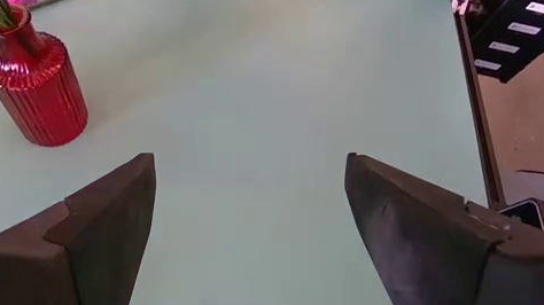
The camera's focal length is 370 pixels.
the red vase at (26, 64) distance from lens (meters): 0.259
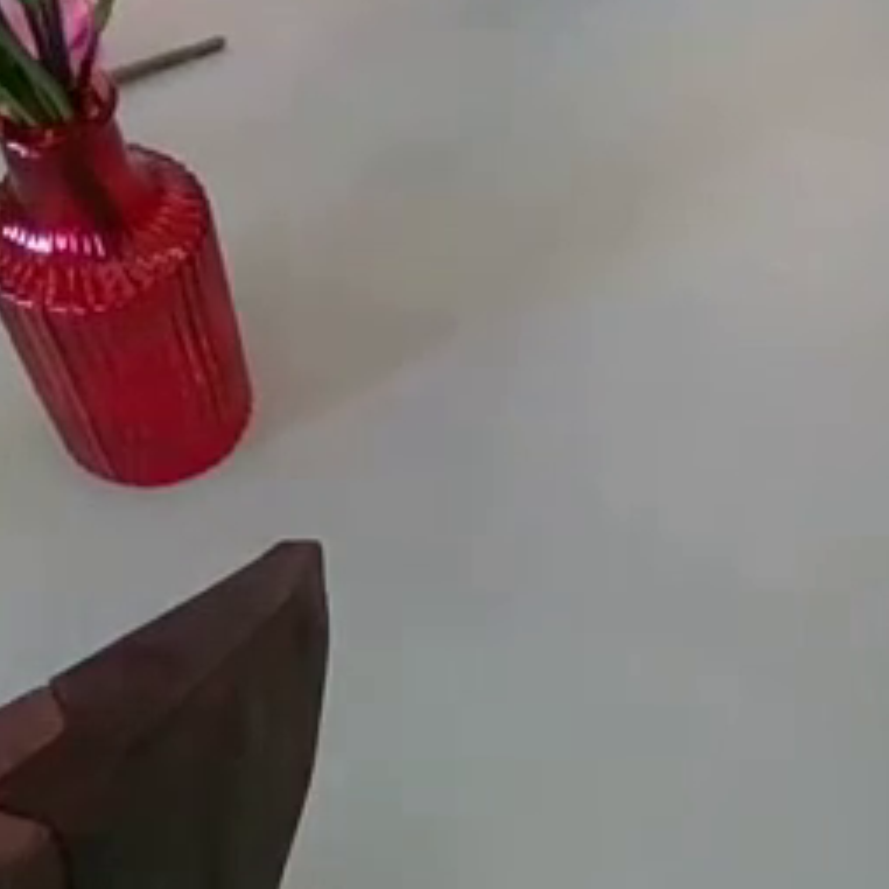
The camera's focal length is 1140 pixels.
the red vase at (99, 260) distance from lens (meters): 0.274
